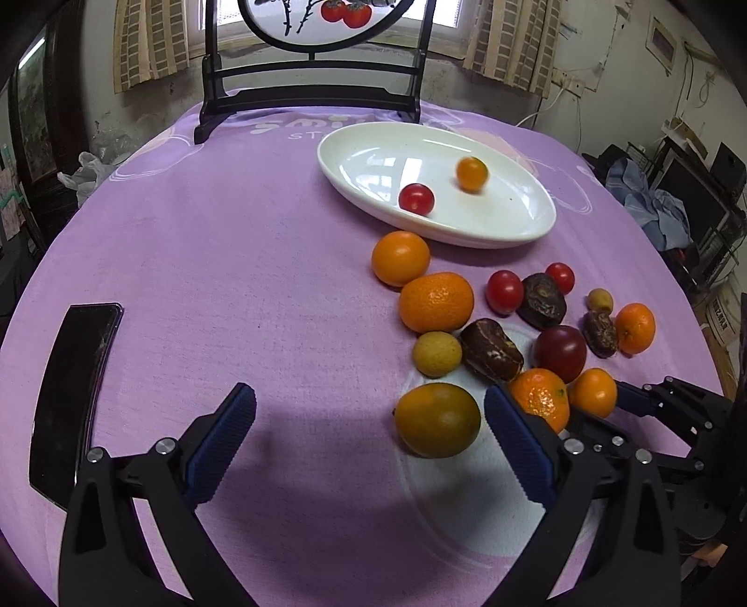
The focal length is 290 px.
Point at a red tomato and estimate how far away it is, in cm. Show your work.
Location: (417, 199)
Endpoints: (399, 192), (434, 204)
Size in the image = sqrt((434 - 399)^2 + (204 - 192)^2) = 37 px
True size: about 3.0 cm
Distance = focal length * true size / size in the image = 290 * 3.0 / 37 = 23.5 cm
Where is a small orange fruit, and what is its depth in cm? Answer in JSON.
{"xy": [472, 174], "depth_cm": 26.8}
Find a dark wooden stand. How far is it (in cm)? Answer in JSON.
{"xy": [308, 98], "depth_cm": 37.3}
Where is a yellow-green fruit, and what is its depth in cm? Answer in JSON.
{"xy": [437, 420], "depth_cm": 11.4}
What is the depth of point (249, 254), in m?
0.201
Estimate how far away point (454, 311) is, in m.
0.151
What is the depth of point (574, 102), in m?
0.761
